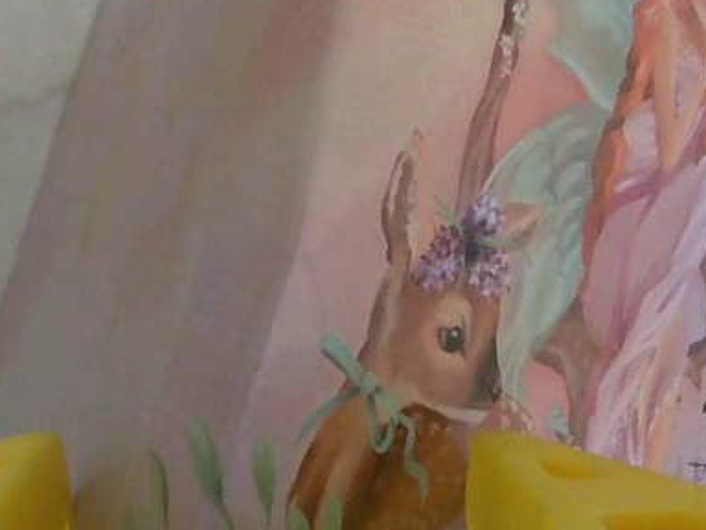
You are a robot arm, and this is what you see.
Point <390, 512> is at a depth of 3.5 in.
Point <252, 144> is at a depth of 3.2 in.
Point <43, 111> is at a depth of 5.4 in.
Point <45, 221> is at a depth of 5.1 in.
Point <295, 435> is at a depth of 3.1 in.
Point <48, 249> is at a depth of 4.9 in.
